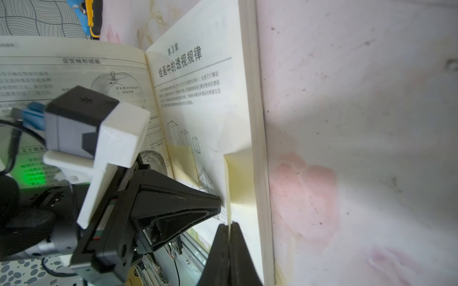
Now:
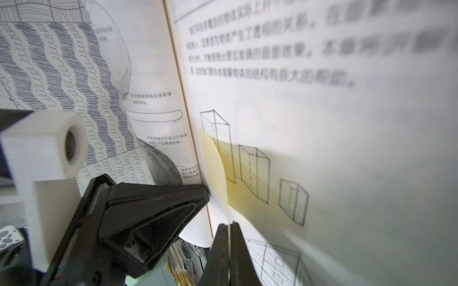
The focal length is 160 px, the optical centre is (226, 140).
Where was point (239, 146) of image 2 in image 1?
[181, 132]
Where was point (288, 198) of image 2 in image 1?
[196, 145]
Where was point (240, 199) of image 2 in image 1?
[185, 159]
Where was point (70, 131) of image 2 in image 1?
moved
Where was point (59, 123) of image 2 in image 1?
moved
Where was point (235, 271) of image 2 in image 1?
on the gripper
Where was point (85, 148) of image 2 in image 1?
moved
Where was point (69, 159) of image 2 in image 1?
moved
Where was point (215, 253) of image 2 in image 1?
on the gripper
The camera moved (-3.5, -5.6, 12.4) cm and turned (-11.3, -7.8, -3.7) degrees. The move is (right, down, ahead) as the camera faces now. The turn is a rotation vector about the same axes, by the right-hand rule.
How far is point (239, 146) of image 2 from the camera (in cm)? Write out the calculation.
In image 1: (181, 132)
Lens distortion: small
With the camera's turn undone = (181, 132) rotated by (11.3, 7.8, 3.7) degrees = (204, 98)
Disparity in y = 98 - 146 = -48 px
Pixels from centre = 98 - 140 = -42 px
Depth = (focal length * move down - pixels from centre * move ahead) / disparity = (160 * (-5.6) - (-42) * 12.4) / (-48) = (-896 - (-520.8)) / (-48) = -375.2 / (-48) = 7.8 cm
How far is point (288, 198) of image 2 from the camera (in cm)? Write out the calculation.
In image 1: (196, 145)
Lens distortion: small
With the camera's turn undone = (196, 145) rotated by (11.3, 7.8, 3.7) degrees = (219, 112)
Disparity in y = 112 - 198 = -86 px
Pixels from centre = 112 - 140 = -28 px
Depth = (focal length * move down - pixels from centre * move ahead) / disparity = (160 * (-5.6) - (-28) * 12.4) / (-86) = (-896 - (-347.2)) / (-86) = -548.8 / (-86) = 6.4 cm
